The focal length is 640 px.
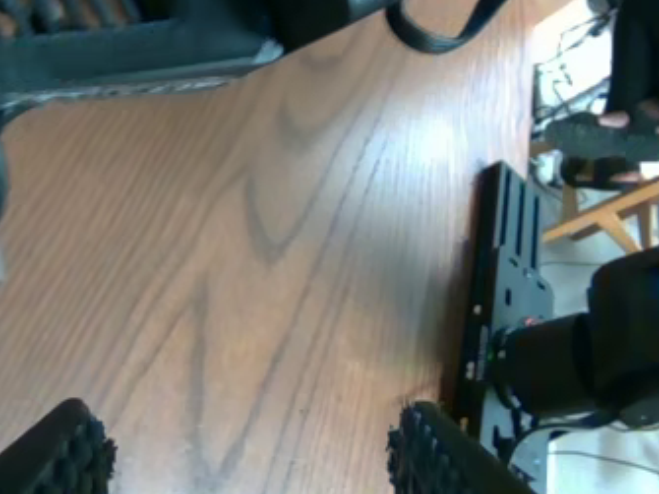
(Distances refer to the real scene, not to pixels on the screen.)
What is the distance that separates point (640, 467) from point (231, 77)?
2.58m

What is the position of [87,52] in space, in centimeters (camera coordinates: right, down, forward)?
(-4.3, -3.4, 10.7)

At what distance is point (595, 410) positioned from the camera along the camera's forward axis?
16.43 inches

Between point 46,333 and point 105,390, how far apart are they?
39 mm

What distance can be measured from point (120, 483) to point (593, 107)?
244.4 centimetres

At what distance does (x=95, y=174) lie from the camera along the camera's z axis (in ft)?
1.09

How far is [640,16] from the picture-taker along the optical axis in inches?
72.31

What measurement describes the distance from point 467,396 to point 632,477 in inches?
84.50

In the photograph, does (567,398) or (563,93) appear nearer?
(567,398)

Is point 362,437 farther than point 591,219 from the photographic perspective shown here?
No

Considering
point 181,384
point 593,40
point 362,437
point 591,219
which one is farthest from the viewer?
point 593,40

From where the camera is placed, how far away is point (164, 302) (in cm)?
33.5

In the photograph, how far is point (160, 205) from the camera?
1.160ft

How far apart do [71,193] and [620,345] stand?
31.8cm

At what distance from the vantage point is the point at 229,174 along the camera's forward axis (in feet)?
1.30

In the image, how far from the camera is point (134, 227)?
13.31 inches

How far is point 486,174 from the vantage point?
602 mm

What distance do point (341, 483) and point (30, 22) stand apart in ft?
1.07

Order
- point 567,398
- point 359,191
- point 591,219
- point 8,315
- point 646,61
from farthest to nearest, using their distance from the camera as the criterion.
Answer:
point 591,219
point 646,61
point 359,191
point 567,398
point 8,315

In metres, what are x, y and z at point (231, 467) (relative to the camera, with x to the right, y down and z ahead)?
(-0.052, 0.113, 0.330)

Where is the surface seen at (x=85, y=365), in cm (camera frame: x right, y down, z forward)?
(-11.6, 5.6, 29.5)

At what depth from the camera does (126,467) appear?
293 millimetres

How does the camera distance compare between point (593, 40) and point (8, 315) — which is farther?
point (593, 40)
